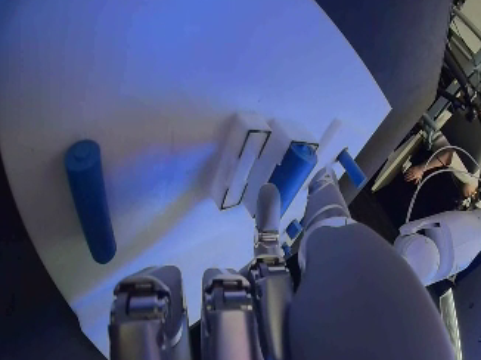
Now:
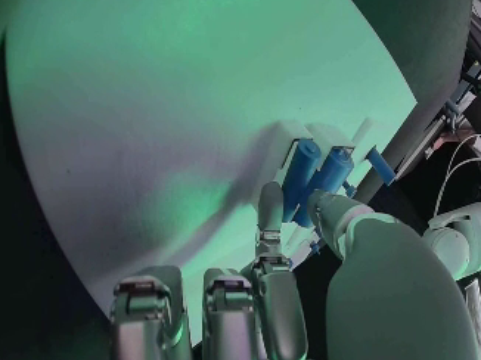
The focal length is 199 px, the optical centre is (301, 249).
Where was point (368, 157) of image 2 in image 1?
[338, 159]
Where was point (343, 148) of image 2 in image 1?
[306, 144]
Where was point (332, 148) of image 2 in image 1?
[293, 142]
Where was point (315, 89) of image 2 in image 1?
[276, 83]
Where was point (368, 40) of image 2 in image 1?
[334, 39]
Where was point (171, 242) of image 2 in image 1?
[130, 230]
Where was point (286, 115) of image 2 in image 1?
[244, 107]
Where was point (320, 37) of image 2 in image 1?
[281, 31]
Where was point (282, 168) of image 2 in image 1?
[239, 159]
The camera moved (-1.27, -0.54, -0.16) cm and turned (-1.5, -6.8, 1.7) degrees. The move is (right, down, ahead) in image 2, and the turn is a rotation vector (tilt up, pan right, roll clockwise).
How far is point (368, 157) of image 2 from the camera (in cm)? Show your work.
Match in image 1: (338, 159)
Lens distortion: too large to triangulate
Estimated depth: about 22.9 cm
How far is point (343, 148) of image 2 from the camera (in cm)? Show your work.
Match in image 1: (306, 144)
Lens distortion: too large to triangulate
Estimated depth: about 13.3 cm
